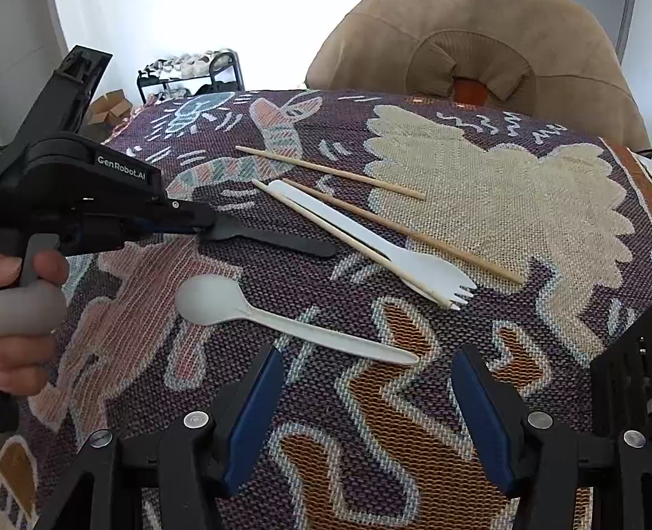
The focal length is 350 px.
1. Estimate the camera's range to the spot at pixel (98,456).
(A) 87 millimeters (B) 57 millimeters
B
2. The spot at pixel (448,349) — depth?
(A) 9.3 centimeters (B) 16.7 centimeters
B
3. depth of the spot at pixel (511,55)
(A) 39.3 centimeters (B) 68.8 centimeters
A
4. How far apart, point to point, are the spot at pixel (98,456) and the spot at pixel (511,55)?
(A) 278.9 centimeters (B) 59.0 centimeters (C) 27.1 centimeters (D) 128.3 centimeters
B
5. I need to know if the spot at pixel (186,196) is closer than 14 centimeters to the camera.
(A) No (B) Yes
A
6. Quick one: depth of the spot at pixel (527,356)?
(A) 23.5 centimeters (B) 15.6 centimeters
B
